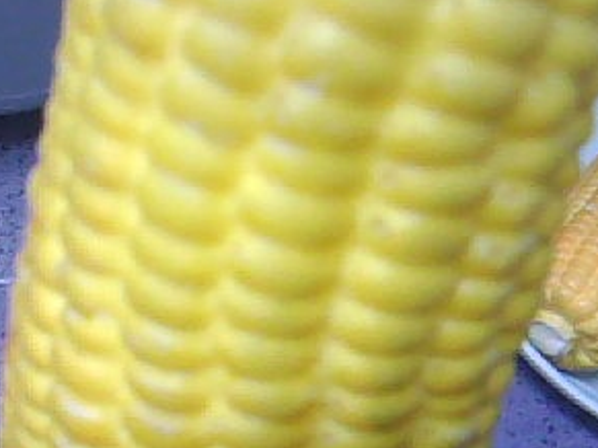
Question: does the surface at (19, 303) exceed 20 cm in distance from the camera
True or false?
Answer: False.

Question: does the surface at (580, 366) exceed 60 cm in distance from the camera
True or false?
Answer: False.

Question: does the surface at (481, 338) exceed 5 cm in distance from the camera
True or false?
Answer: True.

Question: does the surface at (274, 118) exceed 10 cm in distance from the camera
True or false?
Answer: False.

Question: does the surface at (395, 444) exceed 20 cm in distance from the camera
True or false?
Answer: False.

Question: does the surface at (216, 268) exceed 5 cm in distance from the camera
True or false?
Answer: True.

